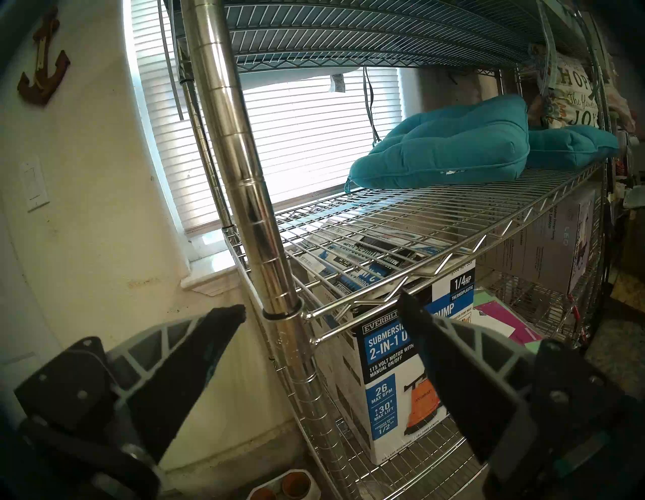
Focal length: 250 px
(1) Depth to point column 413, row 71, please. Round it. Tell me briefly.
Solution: Estimated at 0.80 m.
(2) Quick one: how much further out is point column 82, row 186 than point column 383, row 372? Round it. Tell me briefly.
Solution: By about 0.16 m.
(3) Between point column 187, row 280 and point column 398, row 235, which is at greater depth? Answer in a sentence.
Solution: Point column 187, row 280 is the more distant one.
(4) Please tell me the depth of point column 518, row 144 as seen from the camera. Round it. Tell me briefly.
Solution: About 0.39 m.
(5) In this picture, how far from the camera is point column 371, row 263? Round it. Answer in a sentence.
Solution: I'd say 0.27 m.
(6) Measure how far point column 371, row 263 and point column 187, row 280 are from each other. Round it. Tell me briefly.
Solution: Around 0.49 m.
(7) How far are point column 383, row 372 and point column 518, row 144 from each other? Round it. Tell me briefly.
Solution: Estimated: 0.46 m.
